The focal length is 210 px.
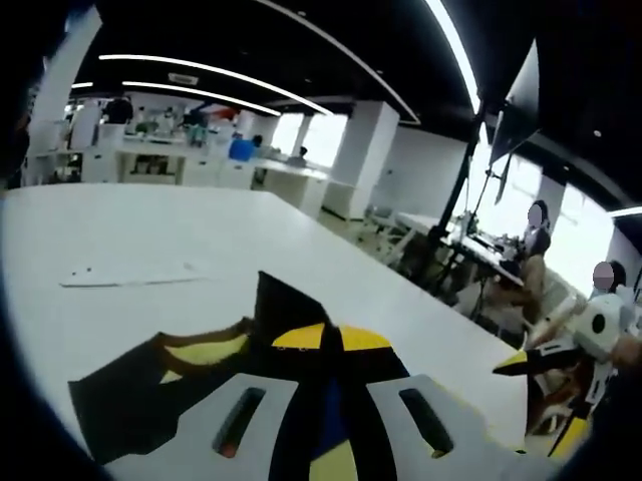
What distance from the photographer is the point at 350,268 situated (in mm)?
503

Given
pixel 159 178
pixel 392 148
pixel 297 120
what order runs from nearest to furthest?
pixel 159 178
pixel 392 148
pixel 297 120

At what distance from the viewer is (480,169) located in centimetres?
316.4

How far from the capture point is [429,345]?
11.98 inches

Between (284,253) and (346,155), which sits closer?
(284,253)

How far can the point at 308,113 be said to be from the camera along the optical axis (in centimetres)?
527.5

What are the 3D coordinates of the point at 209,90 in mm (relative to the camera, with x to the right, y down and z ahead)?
(-3239, -3919, 4006)

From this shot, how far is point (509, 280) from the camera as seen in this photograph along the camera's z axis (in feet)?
1.384

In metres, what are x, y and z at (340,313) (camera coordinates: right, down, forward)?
(0.017, 0.125, 0.334)

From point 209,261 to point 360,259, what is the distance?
382 millimetres

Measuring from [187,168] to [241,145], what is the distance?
658mm

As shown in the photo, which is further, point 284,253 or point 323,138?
point 323,138

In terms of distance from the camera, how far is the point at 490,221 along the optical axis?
325.8 centimetres

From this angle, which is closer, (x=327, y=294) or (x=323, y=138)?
(x=327, y=294)

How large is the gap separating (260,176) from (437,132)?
3.780 m

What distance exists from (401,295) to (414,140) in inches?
183.07

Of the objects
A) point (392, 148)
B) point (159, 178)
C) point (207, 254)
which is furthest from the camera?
point (392, 148)

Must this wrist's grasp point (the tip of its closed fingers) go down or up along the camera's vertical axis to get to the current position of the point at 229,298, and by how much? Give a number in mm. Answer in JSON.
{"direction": "down", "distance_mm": 39}

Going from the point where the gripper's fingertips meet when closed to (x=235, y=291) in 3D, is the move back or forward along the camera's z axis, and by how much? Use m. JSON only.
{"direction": "forward", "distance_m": 0.173}

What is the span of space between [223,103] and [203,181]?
4.408 metres

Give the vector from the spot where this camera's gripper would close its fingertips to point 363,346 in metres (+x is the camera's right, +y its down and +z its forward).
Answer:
(0.018, 0.001, -0.034)

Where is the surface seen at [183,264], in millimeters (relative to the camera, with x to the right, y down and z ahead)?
(-251, 46, 299)

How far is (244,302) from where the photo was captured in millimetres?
284

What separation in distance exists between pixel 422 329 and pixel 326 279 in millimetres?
216

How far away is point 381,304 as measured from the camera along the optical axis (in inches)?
15.47

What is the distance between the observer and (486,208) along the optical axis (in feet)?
10.843

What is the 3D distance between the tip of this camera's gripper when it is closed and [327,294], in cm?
25.6
